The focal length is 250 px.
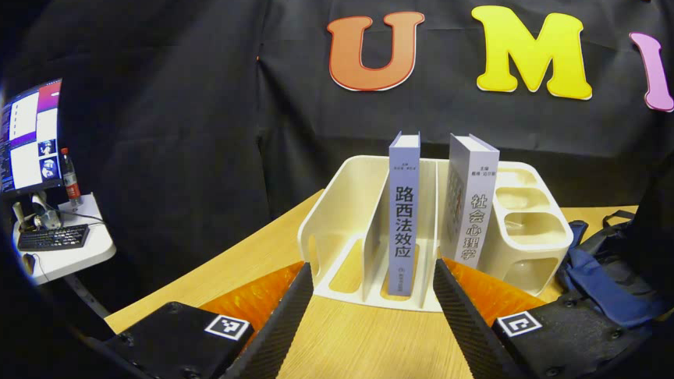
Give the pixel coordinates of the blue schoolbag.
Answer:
[611,271]

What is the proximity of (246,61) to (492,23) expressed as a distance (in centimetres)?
78.4

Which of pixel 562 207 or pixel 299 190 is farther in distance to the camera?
pixel 299 190

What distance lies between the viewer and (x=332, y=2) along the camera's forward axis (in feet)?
1.936

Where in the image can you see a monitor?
(26, 135)

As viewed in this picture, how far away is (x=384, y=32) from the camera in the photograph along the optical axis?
22.27 inches

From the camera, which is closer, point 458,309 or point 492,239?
point 458,309

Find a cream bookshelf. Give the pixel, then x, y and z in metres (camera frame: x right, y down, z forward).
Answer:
[346, 221], at (0.017, 0.067, 0.456)

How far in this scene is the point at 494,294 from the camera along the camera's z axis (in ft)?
0.297

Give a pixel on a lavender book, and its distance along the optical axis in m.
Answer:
[403, 213], 0.272 m

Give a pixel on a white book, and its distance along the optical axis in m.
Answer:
(470, 199), 0.241 m

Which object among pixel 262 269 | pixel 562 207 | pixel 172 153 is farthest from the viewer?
pixel 172 153

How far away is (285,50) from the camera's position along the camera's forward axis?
2.285ft

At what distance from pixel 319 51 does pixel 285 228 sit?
1.986ft

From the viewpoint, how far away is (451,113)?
562 mm

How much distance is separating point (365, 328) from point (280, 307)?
8.89 inches

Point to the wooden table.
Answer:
[362, 361]

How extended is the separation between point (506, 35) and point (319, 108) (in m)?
0.609

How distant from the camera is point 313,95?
2.358 feet

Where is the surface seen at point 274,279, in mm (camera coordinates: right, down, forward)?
(-36, 57, 127)

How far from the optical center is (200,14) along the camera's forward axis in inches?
19.81

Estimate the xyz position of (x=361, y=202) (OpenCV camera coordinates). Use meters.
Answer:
(0.048, 0.029, 0.482)

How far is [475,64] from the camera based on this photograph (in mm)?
489
